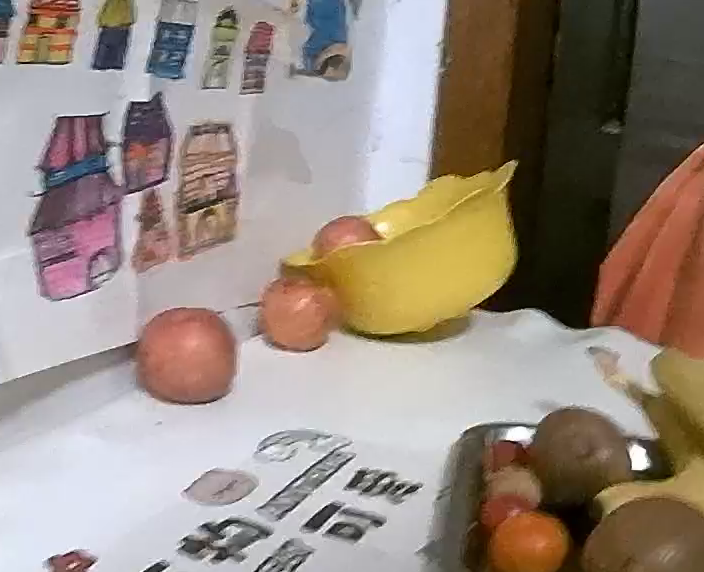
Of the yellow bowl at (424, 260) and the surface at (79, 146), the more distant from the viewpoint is the yellow bowl at (424, 260).
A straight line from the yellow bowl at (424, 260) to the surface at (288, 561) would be 330 millimeters long.
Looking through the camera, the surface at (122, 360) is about 485 millimeters away.
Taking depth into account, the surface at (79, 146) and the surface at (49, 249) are 65 millimeters apart.
